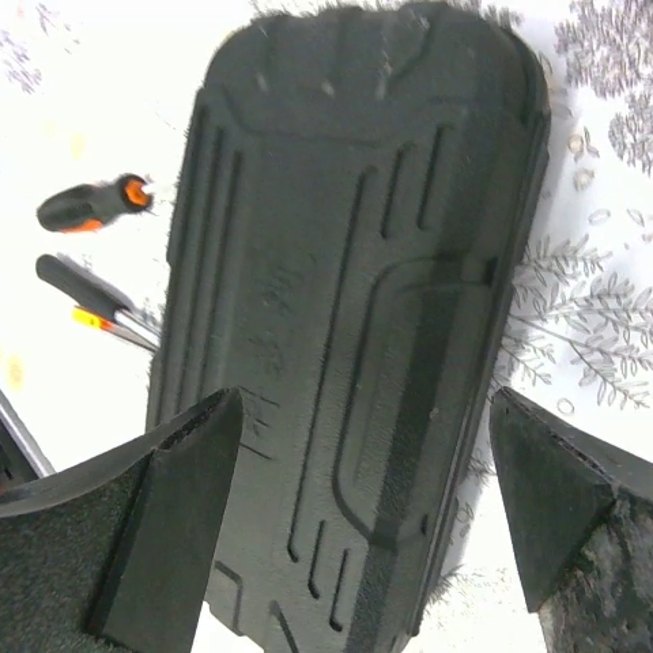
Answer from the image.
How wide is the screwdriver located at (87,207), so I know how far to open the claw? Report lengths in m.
0.028
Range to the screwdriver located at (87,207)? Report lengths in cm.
33.4
